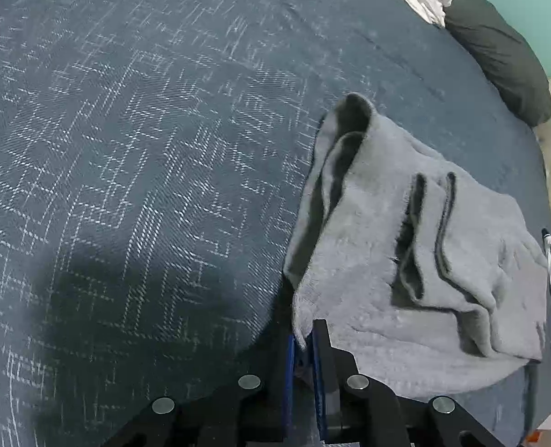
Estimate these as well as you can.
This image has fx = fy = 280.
Operator: What depth would a depth sensor at the camera report for pixel column 478, row 139 (inches)? A rough figure will do.
Robot: 15 in
Operator: Looking at this photo, what's the depth of pixel column 169, row 147 (inches)? A rough figure will do.
Robot: 5 in
Operator: Along the viewing direction, how far away is pixel column 463, row 241 (inches)? A rough figure will do.
Robot: 6 in
